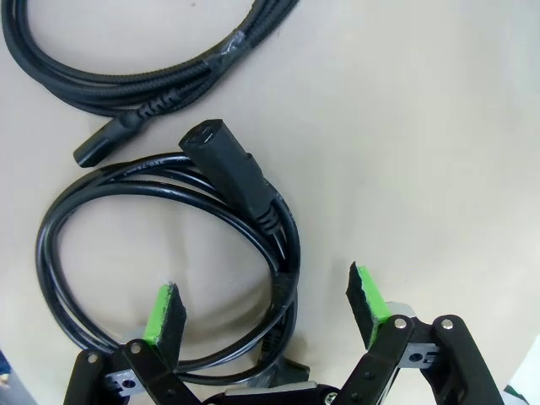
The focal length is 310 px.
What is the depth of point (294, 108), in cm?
14.0
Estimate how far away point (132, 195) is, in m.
0.147
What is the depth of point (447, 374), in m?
0.080
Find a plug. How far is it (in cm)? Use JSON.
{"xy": [240, 180], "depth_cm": 12.1}
